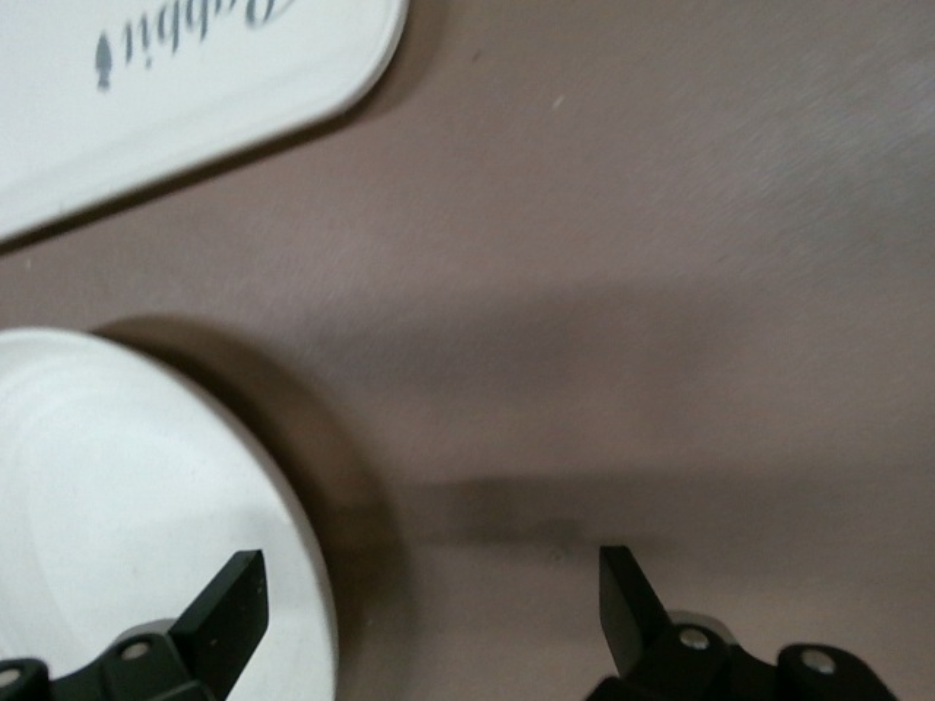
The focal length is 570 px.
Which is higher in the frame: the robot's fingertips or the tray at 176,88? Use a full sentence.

The tray at 176,88 is higher in the frame.

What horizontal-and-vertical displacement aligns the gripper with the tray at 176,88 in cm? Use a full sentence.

Lining the jaws up with the tray at 176,88 requires a translation of 8.1cm left and 14.0cm up.

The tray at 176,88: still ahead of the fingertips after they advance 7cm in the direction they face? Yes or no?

No

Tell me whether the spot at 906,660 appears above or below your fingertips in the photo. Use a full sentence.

The spot at 906,660 appears below the fingertips in the photo.

